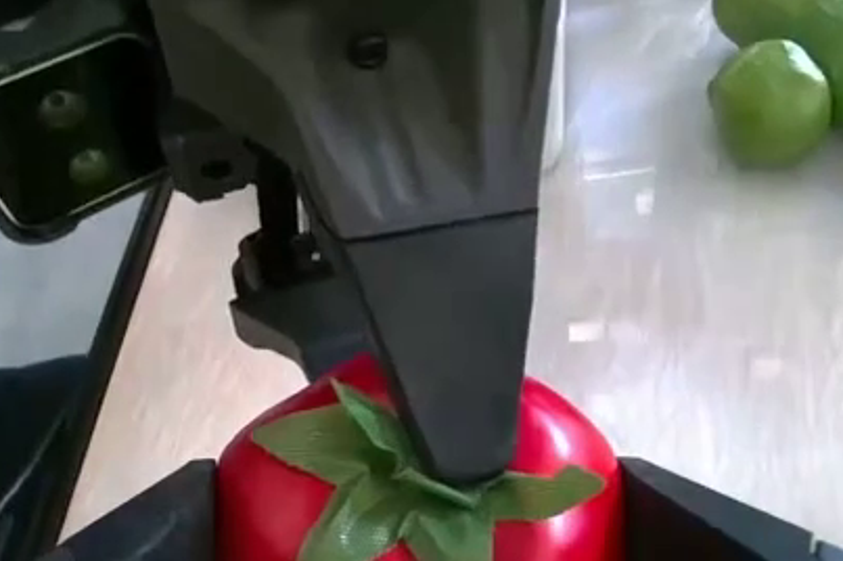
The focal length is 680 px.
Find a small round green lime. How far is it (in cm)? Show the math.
Pixel: (768, 95)
Edges: (752, 44), (792, 164)
Span in the image = sqrt((792 - 752)^2 + (164 - 44)^2) = 126 px
True span: about 5.4 cm
Depth = focal length * true span / span in the image = 680 * 5.4 / 126 = 29.1 cm
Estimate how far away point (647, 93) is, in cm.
36.0
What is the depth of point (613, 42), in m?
0.388
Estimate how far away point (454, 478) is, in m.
0.088
